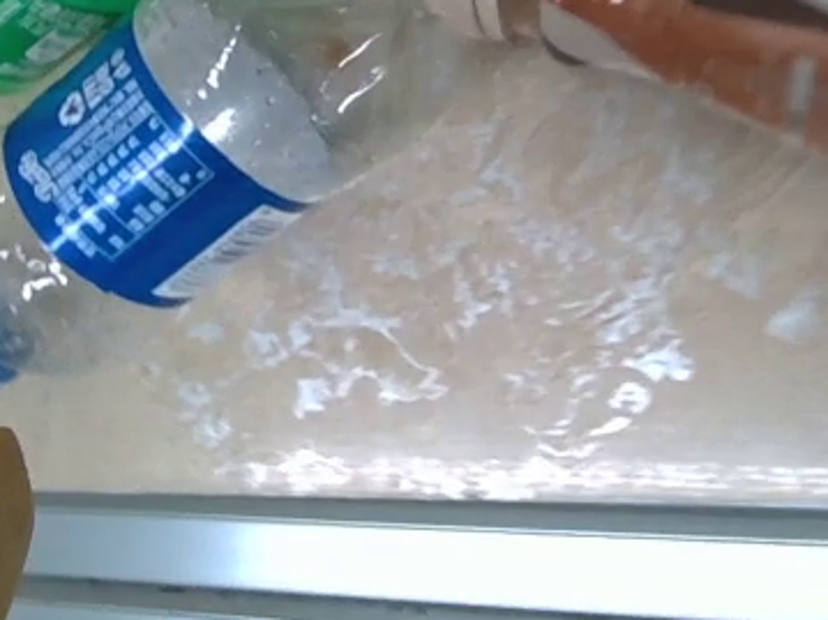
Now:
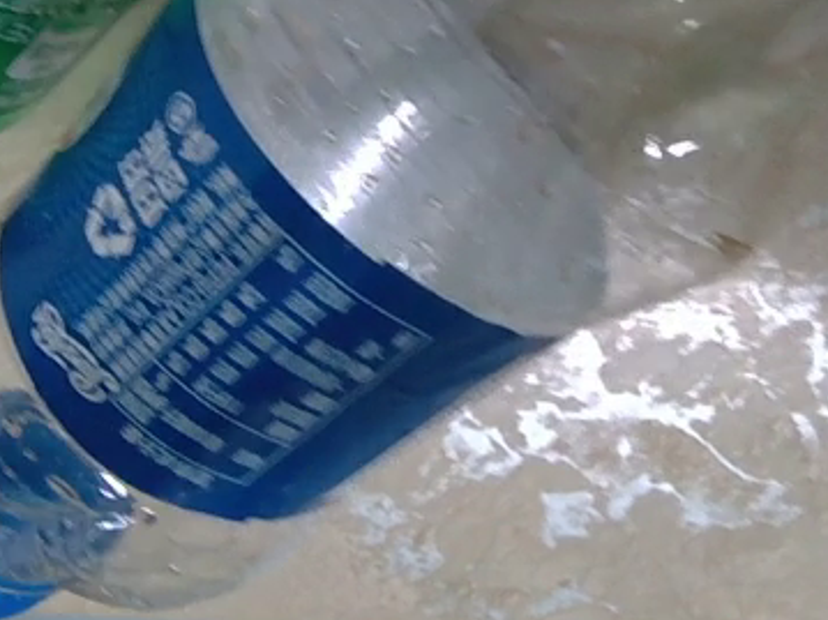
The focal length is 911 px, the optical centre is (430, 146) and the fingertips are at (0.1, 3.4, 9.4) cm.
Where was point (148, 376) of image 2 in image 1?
[75, 185]
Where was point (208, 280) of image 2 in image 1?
[115, 133]
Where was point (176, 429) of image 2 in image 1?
[83, 218]
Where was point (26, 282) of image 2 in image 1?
[20, 142]
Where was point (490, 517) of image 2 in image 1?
[264, 397]
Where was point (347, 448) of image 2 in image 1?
[169, 247]
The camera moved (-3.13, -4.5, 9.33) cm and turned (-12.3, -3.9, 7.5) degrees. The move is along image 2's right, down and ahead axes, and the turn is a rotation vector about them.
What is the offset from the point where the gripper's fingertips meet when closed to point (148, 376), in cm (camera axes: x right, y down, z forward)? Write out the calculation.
In image 1: (75, 185)
Lens distortion: small
With the camera's turn undone = (75, 185) rotated by (12.3, 3.9, -7.5) degrees = (137, 31)
Disparity in y = 31 - 376 = -345 px
Pixels from centre = 31 - 146 = -115 px
Depth = (focal length · move down - pixels from centre · move ahead) / disparity = (911 · (-4.5) - (-115) · 9.33) / (-345) = (-4099.5 - (-1072.95)) / (-345) = -3026.55 / (-345) = 8.8 cm
Right of the camera = (x - centre x) · depth / focal length = (148 - 430) · 8.8 / 911 = -2.7 cm
Down from the camera = (y - centre y) · depth / focal length = (376 - 146) · 8.8 / 911 = 2.2 cm
Offset = (right, down, depth) - fingertips = (-2.7, 2.2, 8.8) - (0.1, 3.4, 9.4) = (-2.8, -1.2, -0.6) cm
If I closed now, would that point be between the fingertips? maybe
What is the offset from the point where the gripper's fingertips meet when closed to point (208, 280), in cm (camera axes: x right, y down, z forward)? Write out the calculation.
In image 1: (115, 133)
Lens distortion: small
With the camera's turn undone = (115, 133) rotated by (12.3, 3.9, -7.5) degrees = (165, -26)
Disparity in y = -26 - 280 = -306 px
Pixels from centre = -26 - 146 = -172 px
Depth = (focal length · move down - pixels from centre · move ahead) / disparity = (911 · (-4.5) - (-172) · 9.33) / (-306) = (-4099.5 - (-1604.76)) / (-306) = -2494.74 / (-306) = 8.2 cm
Right of the camera = (x - centre x) · depth / focal length = (208 - 430) · 8.2 / 911 = -2.0 cm
Down from the camera = (y - centre y) · depth / focal length = (280 - 146) · 8.2 / 911 = 1.2 cm
Offset = (right, down, depth) - fingertips = (-2.0, 1.2, 8.2) - (0.1, 3.4, 9.4) = (-2.1, -2.2, -1.2) cm
If I closed now, would that point be between the fingertips? no
